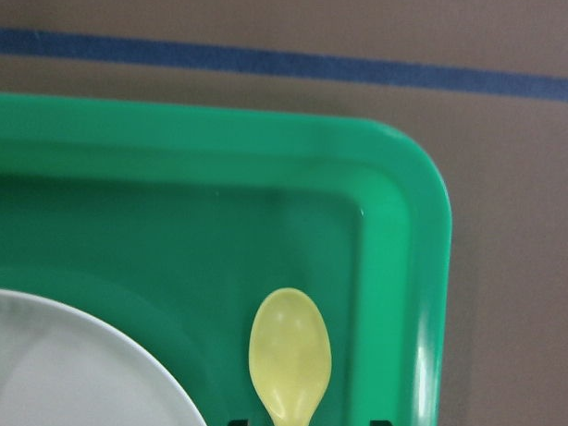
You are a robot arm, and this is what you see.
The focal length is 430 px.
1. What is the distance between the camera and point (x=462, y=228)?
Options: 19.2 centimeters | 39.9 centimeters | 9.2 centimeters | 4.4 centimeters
19.2 centimeters
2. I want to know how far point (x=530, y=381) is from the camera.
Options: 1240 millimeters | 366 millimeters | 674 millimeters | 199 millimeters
199 millimeters
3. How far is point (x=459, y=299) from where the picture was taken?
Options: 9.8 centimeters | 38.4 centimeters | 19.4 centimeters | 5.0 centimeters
19.4 centimeters
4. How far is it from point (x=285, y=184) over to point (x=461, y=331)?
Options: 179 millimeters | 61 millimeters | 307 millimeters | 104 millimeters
104 millimeters
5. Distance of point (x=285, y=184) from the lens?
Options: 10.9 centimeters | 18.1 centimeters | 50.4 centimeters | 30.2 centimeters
18.1 centimeters
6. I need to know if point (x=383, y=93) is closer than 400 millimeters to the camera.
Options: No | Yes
Yes
